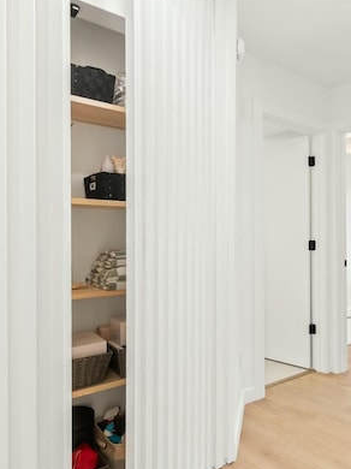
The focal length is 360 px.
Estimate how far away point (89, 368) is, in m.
1.520
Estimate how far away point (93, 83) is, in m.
1.562
